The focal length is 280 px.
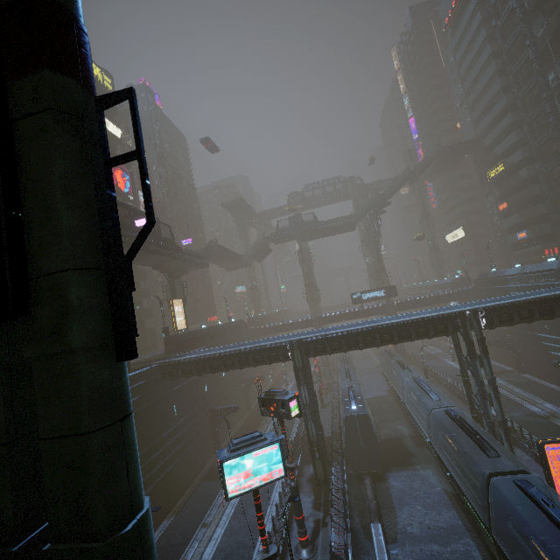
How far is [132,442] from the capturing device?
11.3ft

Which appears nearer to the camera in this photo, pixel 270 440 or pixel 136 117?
pixel 136 117

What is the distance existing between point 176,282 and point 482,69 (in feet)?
202

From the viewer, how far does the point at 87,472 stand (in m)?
3.04

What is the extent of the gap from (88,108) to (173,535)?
2739cm

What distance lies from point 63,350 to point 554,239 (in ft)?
191

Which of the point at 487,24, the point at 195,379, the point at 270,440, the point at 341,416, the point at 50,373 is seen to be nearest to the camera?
the point at 50,373

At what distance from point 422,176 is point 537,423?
207ft

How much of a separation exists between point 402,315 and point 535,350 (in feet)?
77.4

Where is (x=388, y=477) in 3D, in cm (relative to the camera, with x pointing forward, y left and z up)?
(2391, -923, -1685)

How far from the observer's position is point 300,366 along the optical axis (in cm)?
2353

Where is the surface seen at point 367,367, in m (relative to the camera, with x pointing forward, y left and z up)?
(60.09, -18.87, -18.69)

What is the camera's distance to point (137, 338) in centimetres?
3884

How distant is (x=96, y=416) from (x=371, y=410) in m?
40.9

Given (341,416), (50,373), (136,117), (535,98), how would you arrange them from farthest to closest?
1. (535,98)
2. (341,416)
3. (136,117)
4. (50,373)

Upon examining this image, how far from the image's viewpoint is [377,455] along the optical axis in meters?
23.3

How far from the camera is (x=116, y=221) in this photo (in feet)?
11.8

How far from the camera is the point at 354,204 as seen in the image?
7306cm

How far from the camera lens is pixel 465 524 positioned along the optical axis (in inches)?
709

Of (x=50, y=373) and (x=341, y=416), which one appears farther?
(x=341, y=416)

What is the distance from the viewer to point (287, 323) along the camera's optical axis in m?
53.4

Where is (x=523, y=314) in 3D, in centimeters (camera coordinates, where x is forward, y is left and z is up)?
(2042, -1777, -252)
